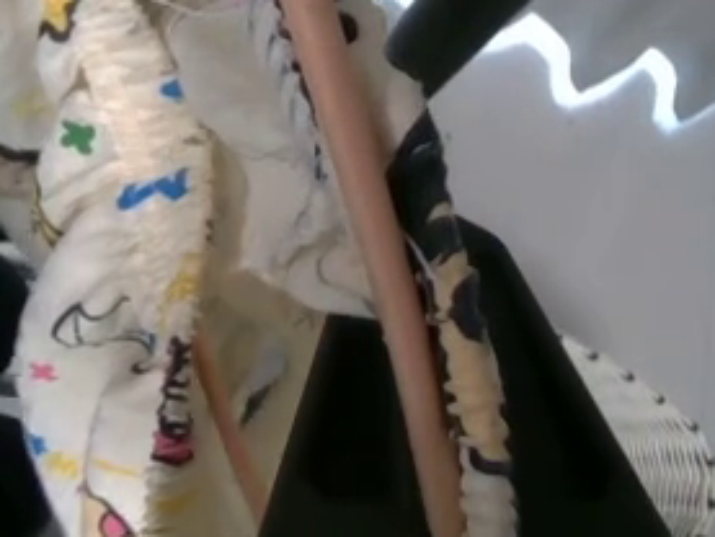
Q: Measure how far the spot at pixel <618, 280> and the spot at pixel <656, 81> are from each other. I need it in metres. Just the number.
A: 0.3
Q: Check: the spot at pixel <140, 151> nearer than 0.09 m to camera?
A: no
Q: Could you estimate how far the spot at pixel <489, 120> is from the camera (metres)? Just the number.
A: 1.2
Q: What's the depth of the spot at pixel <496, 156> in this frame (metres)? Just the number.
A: 1.2
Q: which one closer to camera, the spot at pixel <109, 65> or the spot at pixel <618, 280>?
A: spot at pixel <109, 65>
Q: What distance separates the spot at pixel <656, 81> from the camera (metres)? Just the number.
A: 1.3
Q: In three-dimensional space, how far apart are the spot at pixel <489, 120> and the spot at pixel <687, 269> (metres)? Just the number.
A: 0.4
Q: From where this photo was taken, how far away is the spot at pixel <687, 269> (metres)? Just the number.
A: 1.3
